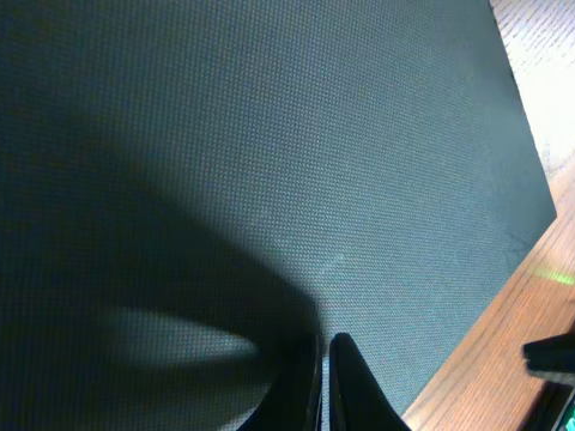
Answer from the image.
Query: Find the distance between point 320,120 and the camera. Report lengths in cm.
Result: 10.1
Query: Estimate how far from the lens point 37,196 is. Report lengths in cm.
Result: 7.1
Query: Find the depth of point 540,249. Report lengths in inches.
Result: 12.0
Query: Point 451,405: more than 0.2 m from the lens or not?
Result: Yes.
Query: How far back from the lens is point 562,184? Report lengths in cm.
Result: 30.8
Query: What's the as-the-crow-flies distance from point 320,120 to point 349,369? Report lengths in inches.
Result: 2.4
